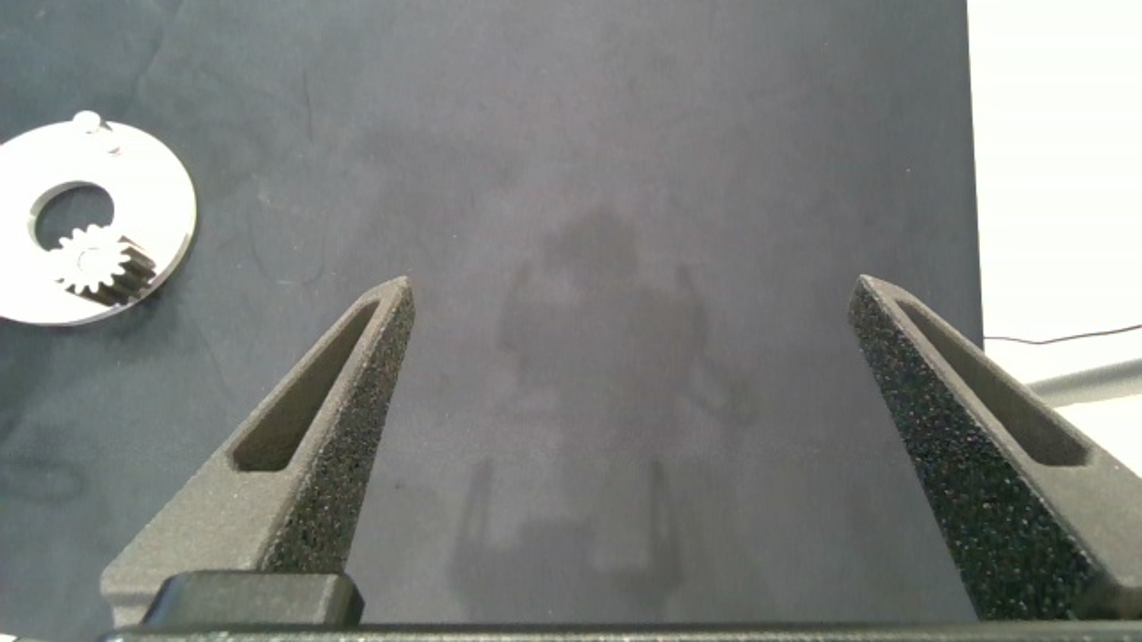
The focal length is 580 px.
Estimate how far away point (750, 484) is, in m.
0.35
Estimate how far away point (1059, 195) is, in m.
0.42
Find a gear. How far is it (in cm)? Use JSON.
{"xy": [100, 266], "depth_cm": 32.1}
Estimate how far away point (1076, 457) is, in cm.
7.9
